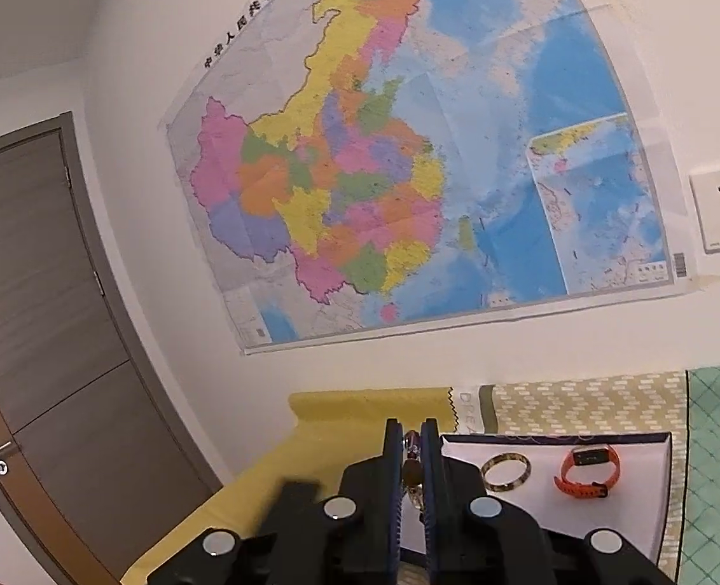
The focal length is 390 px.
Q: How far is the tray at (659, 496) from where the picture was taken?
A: It's roughly 250 mm from the lens.
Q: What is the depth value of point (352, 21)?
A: 465 mm, roughly.
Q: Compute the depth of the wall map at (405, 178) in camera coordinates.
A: About 511 mm.
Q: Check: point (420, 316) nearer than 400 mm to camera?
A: no
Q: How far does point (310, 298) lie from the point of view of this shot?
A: That's 729 mm.
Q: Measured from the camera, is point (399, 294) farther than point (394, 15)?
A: yes
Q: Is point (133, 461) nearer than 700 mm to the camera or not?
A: no
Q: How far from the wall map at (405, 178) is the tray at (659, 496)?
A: That's roughly 485 mm.
